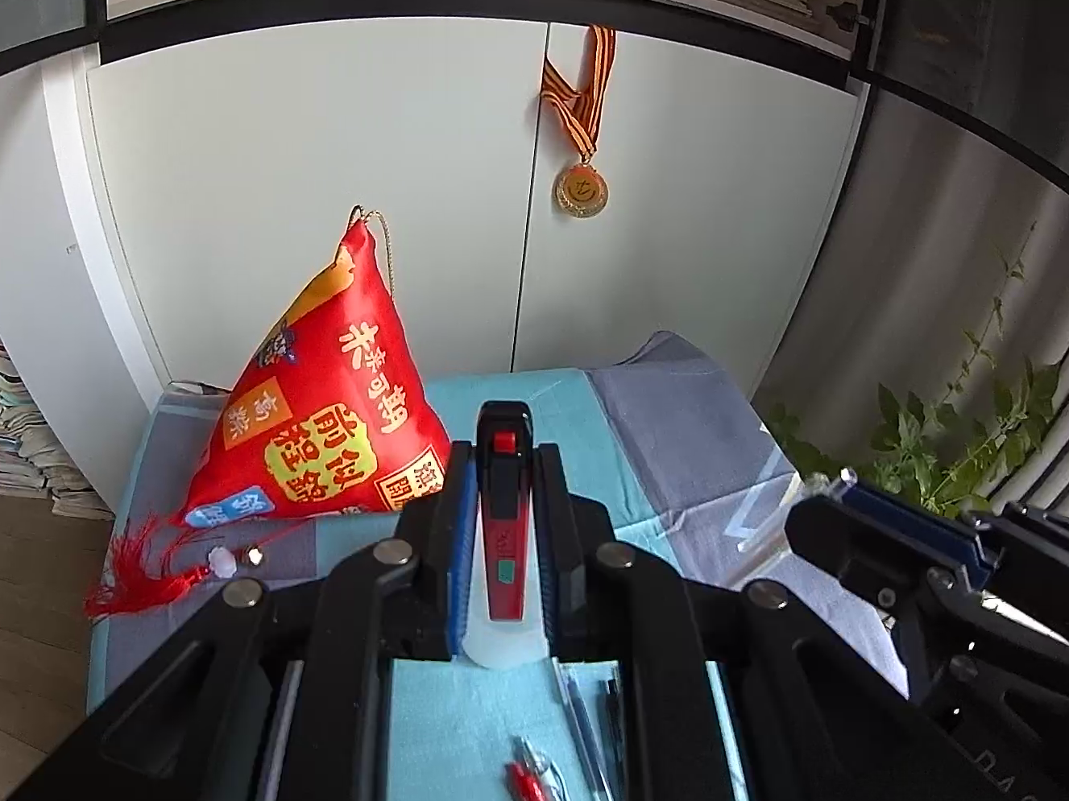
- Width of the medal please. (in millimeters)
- 63mm
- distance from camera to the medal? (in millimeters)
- 562mm
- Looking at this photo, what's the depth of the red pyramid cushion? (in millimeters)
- 259mm
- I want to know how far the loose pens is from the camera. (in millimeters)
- 208mm
